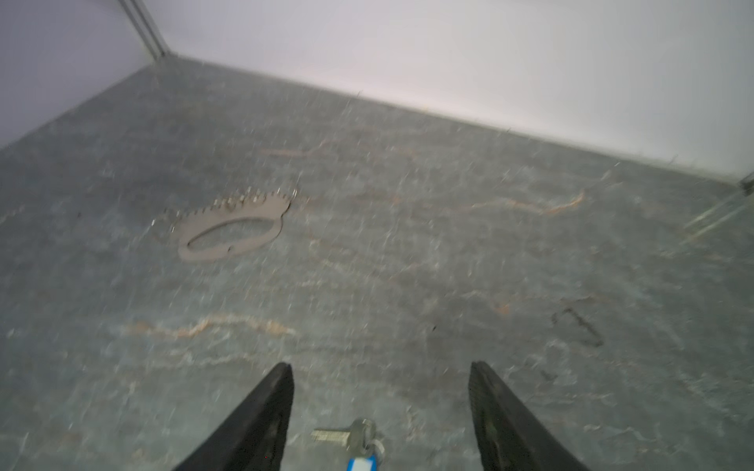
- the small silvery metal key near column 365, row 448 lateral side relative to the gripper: left
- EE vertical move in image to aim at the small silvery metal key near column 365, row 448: down
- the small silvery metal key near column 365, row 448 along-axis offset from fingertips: 6 cm
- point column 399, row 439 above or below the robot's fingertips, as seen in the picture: below
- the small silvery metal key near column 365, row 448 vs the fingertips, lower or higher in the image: lower
